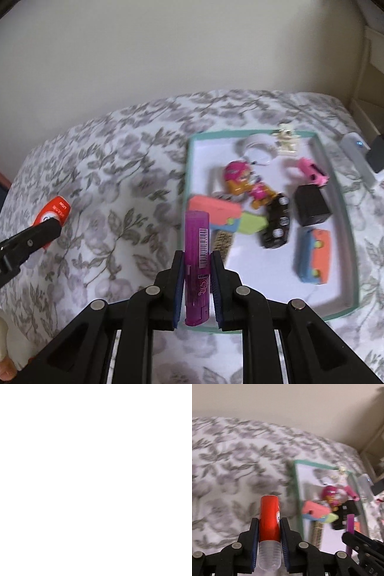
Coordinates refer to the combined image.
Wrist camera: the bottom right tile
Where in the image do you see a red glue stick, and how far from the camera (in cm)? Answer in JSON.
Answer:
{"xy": [269, 519], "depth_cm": 10.9}

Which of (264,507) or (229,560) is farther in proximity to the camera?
(264,507)

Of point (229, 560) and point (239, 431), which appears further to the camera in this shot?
point (239, 431)

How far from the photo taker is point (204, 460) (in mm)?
284

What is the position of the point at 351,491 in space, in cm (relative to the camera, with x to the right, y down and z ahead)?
(19.3, 2.9, 34.7)

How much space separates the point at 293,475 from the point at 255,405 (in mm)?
313

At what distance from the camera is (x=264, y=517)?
0.11 meters

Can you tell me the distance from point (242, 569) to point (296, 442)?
0.43m

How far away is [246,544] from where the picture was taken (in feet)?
0.25

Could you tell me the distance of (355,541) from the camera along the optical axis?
0.15 metres

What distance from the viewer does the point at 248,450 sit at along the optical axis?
0.35 meters

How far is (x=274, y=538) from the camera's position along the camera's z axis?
0.10 metres

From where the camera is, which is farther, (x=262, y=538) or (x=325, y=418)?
(x=325, y=418)

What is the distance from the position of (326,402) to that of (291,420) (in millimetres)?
170

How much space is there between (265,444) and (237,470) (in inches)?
5.29

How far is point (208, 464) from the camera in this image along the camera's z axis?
11.14 inches

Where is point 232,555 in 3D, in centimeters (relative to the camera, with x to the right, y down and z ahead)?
(-3.2, 4.6, 6.2)

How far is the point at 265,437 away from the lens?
40.7 centimetres
